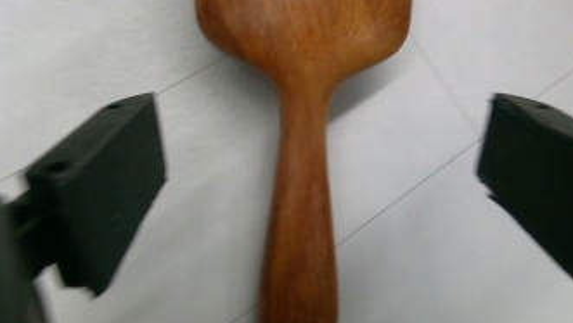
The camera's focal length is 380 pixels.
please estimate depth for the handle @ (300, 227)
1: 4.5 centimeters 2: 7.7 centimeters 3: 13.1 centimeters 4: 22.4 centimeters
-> 3
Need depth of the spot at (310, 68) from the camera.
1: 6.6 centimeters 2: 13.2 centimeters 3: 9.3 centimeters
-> 2
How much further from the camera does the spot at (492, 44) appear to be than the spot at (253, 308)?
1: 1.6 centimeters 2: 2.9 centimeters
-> 2
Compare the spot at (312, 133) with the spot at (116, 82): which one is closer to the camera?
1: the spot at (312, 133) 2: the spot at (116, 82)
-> 1
